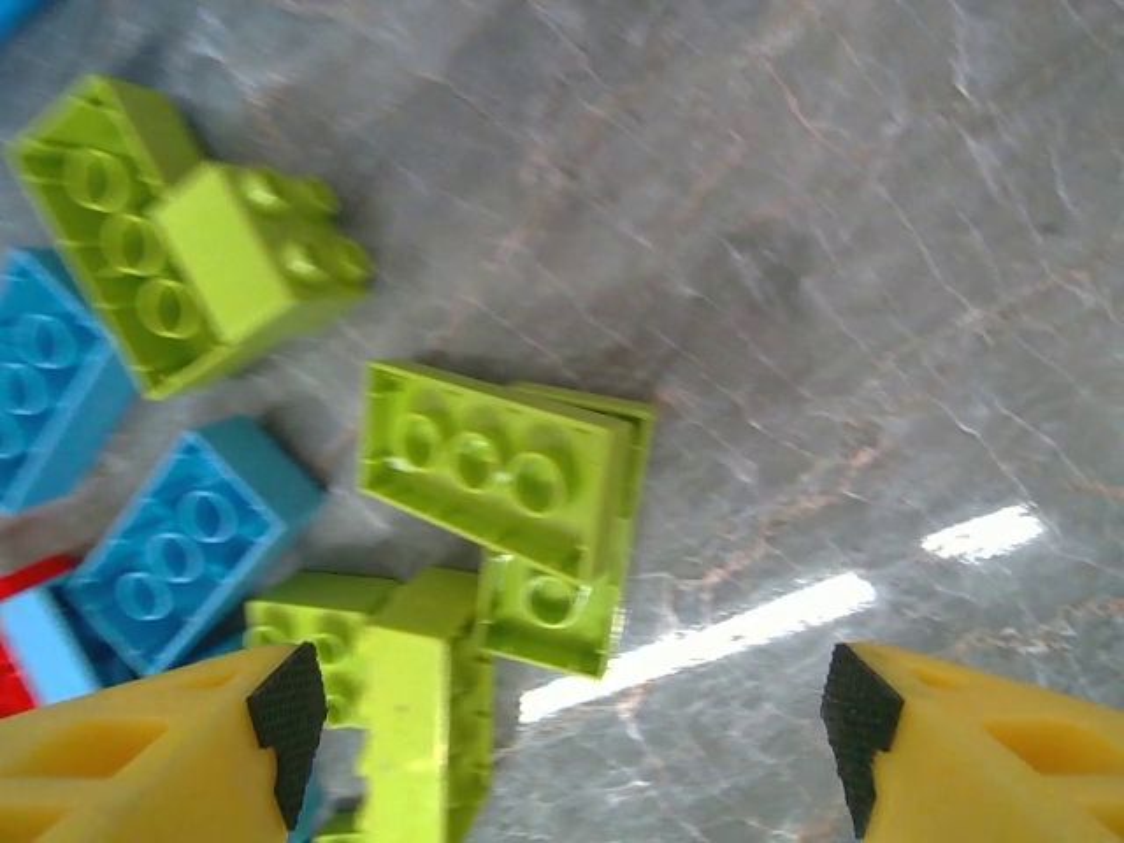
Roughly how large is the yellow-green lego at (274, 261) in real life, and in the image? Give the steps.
Actual size ≈ 4.0 cm
Opposite edges: (219, 164), (312, 329)
Size in pixels = sqrt((312 - 219)^2 + (329 - 164)^2) = 189 px
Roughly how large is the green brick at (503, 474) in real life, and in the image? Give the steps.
Actual size ≈ 6.0 cm
Opposite edges: (363, 435), (618, 506)
Size in pixels = sqrt((618 - 363)^2 + (506 - 435)^2) = 265 px
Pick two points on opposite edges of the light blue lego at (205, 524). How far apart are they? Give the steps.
Actual size ≈ 6.8 cm
Opposite edges: (105, 640), (276, 444)
Size in pixels = sqrt((276 - 105)^2 + (640 - 444)^2) = 260 px
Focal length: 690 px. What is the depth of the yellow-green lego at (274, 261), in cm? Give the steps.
Distance from the camera = focal length * actual size / size in pixels = 690 * 4.0 / 189 = 14.6 cm
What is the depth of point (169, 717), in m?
0.069
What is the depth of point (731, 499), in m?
0.154
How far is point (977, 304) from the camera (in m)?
0.135
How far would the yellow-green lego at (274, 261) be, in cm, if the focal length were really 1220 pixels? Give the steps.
Distance from the camera = focal length * actual size / size in pixels = 1220 * 4.0 / 189 = 25.8 cm
